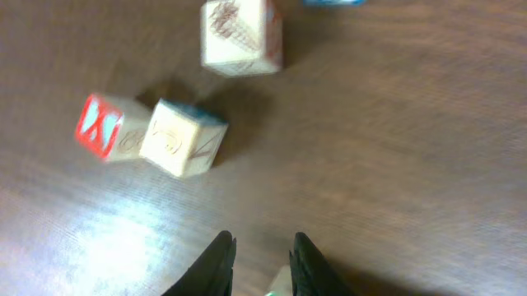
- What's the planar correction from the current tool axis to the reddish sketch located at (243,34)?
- 8mm left, 68mm up
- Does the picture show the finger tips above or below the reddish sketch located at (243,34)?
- below
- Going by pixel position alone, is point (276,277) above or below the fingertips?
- below
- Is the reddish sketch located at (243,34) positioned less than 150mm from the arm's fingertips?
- yes
